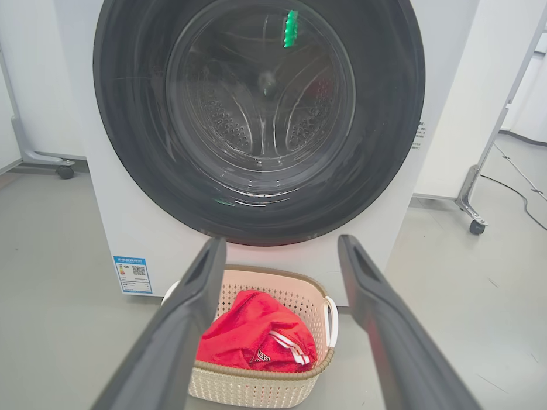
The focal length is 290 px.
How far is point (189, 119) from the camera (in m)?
0.47
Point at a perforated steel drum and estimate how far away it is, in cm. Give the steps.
Location: (260, 117)
Edge pixels: (176, 124), (348, 59)
Size in pixels = sqrt((348 - 176)^2 + (124 - 59)^2) = 184 px
Real size: about 28.5 cm
Distance from the camera = focal length * real size / size in pixels = 290 * 28.5 / 184 = 44.9 cm
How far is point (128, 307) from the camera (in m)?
0.59
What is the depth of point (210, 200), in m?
0.50
